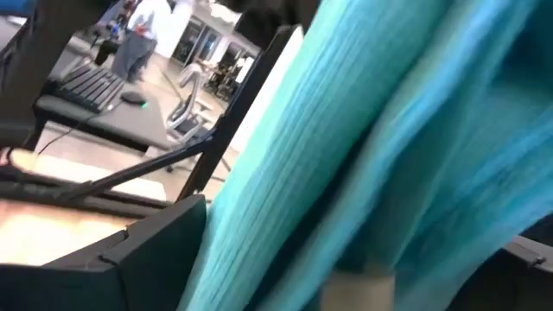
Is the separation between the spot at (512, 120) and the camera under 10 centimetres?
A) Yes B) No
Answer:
A
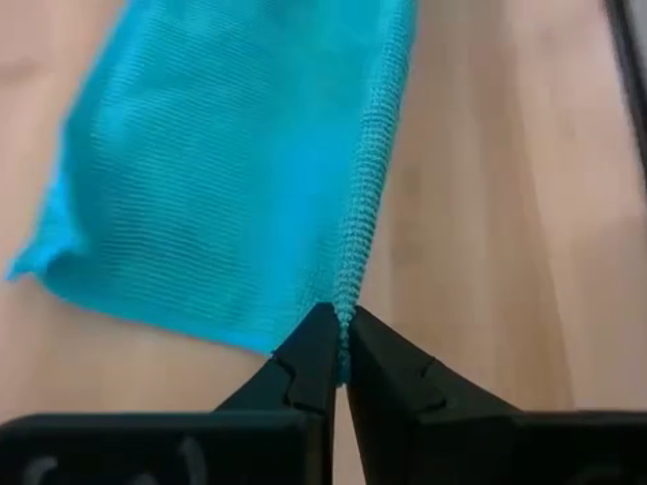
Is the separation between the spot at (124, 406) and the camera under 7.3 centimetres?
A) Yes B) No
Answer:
B
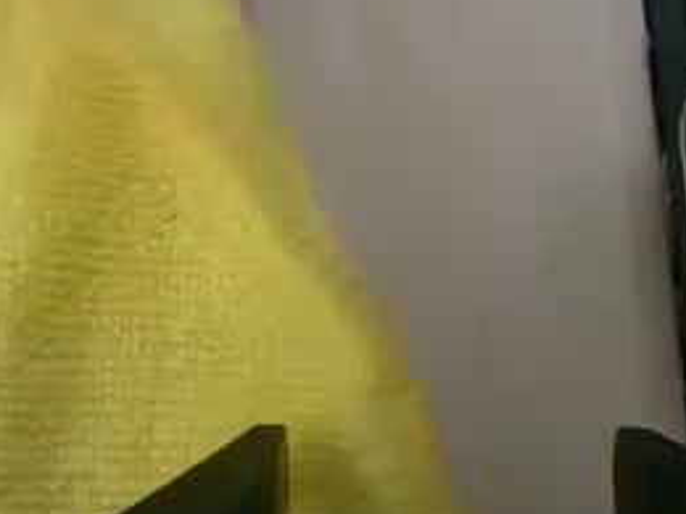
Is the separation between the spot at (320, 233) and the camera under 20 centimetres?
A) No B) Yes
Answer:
B
